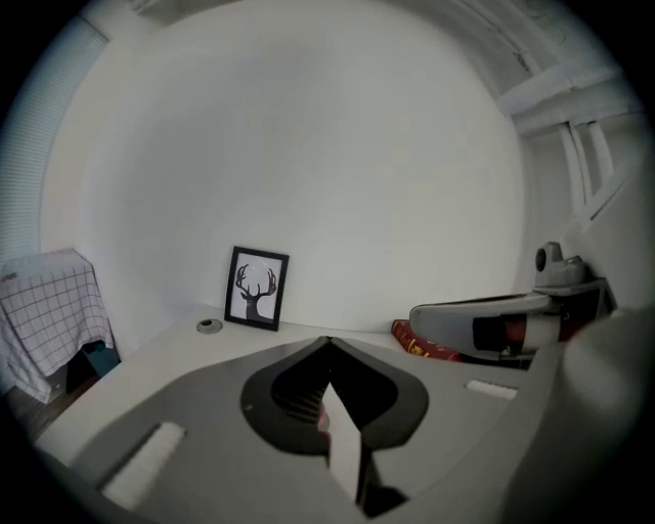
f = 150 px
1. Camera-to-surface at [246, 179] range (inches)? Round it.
14
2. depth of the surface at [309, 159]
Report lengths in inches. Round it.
15
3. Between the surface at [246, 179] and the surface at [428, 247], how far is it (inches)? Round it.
23
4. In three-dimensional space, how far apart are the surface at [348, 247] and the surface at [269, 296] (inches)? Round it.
10
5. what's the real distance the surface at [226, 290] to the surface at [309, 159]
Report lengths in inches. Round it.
17
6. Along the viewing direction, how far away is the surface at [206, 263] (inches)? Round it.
15
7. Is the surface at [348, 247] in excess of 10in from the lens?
Yep.
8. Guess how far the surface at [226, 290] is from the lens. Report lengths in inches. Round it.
16
